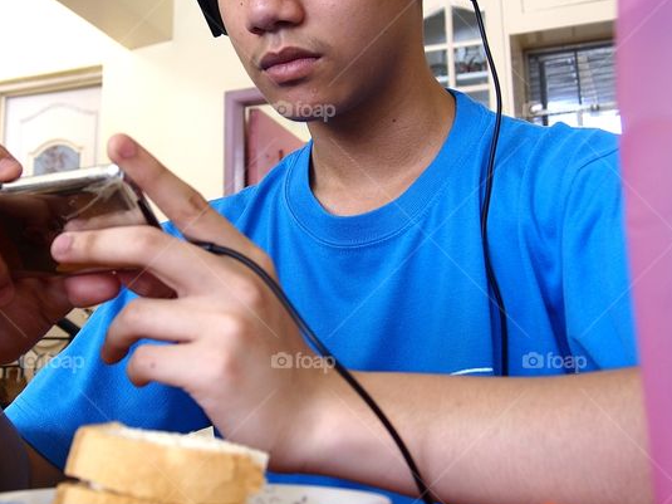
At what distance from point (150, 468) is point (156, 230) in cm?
16

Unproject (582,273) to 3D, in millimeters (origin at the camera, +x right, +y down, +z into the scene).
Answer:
(214, 18, 768)

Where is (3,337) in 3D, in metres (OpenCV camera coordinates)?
(-0.27, 0.07, 0.69)

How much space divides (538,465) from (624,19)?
295 mm

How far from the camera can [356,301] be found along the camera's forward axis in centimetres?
92

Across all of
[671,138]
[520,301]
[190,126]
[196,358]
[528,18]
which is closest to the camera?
[671,138]

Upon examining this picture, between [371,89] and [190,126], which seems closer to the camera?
[371,89]

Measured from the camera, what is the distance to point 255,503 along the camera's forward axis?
424 millimetres

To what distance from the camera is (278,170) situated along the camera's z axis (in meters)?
1.13

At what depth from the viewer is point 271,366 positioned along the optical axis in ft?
1.56

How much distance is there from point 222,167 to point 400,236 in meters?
3.09

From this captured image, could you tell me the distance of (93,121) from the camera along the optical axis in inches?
178

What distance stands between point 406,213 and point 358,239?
2.3 inches

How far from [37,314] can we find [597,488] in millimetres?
451

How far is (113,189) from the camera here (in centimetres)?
50

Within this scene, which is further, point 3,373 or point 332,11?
point 3,373

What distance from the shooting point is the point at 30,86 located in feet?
15.2

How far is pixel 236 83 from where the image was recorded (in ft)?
12.9

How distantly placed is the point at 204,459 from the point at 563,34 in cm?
326

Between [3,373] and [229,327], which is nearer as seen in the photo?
[229,327]

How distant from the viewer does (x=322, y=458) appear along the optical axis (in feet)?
1.64

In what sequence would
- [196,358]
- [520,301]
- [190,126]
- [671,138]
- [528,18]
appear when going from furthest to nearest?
[190,126] > [528,18] > [520,301] > [196,358] > [671,138]

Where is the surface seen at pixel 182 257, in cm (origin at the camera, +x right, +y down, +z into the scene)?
(-9, 0, 50)
